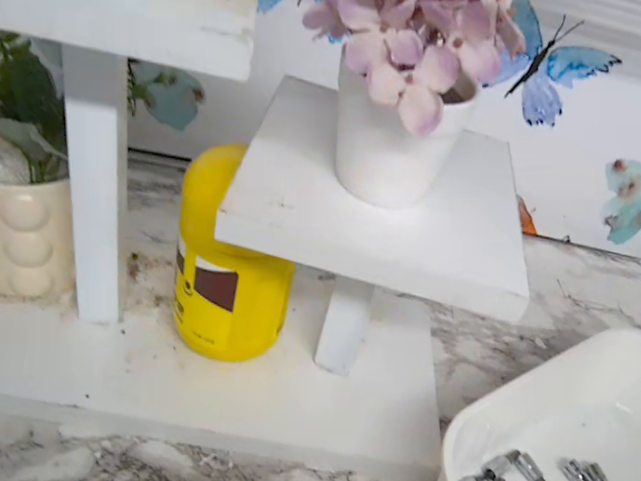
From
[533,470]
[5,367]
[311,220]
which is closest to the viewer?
[311,220]

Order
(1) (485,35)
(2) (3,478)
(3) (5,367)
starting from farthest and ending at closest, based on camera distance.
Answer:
(3) (5,367), (2) (3,478), (1) (485,35)

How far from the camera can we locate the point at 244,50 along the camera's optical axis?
0.811 ft

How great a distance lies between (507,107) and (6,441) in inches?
19.20

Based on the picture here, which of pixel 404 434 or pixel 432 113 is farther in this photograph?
pixel 404 434

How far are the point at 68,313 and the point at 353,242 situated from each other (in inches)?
8.63

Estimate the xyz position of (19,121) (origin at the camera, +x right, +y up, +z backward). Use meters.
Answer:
(-0.187, 0.068, -0.412)

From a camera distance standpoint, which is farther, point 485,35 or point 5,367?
point 5,367

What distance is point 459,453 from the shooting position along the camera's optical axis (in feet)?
1.238

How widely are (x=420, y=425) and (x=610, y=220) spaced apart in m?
0.388

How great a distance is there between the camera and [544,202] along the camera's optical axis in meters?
0.656

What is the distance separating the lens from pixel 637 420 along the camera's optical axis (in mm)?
452

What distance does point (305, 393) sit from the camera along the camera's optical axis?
403 millimetres

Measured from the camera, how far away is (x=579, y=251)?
63.9 centimetres

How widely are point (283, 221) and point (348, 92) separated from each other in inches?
2.48

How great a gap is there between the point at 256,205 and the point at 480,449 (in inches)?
8.97

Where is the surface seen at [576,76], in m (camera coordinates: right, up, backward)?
(0.243, 0.142, -0.584)

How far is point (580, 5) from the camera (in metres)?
0.550

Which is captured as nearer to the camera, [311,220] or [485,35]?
[485,35]

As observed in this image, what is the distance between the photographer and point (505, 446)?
419 mm

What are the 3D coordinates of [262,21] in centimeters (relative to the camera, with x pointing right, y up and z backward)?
(-4.6, 17.3, -55.4)

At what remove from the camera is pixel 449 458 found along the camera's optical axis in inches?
12.85

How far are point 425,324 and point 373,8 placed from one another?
0.274 metres
